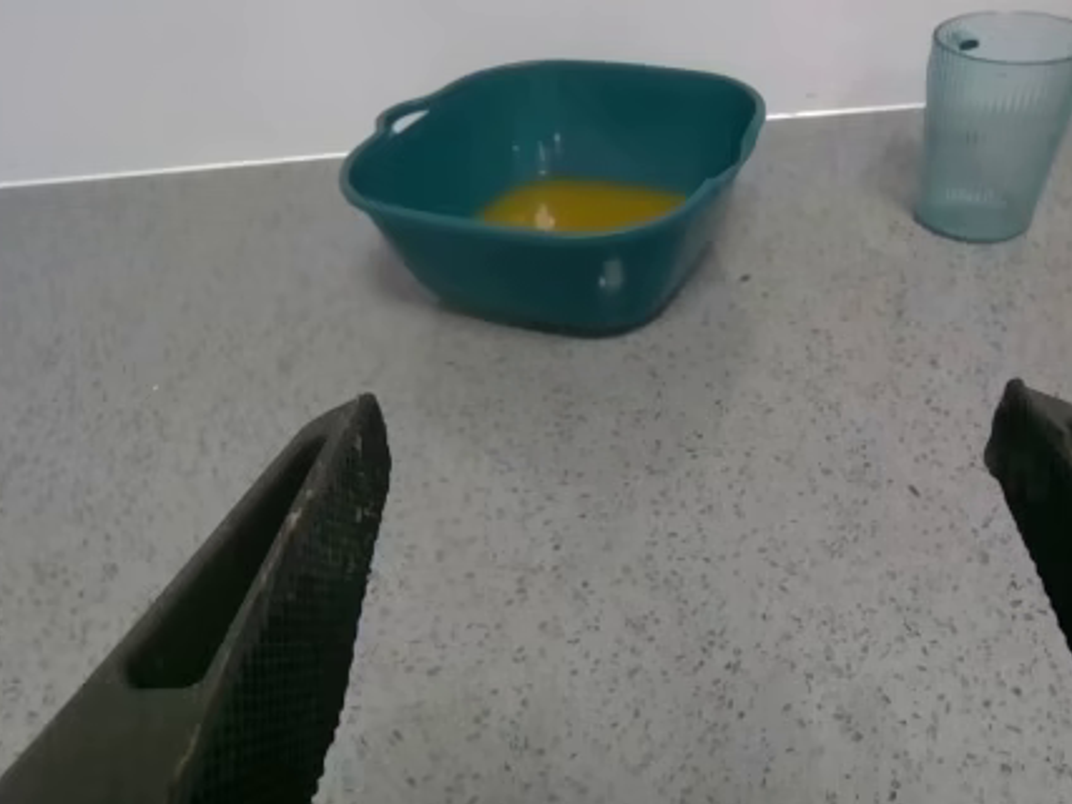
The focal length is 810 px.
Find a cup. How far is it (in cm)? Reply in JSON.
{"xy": [977, 184], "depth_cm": 46.4}
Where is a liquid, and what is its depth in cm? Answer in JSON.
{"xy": [553, 204], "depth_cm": 55.3}
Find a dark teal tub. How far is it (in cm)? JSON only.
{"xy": [653, 126], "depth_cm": 53.4}
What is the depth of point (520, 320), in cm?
45.9
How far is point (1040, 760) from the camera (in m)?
0.266
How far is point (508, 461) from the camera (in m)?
0.387
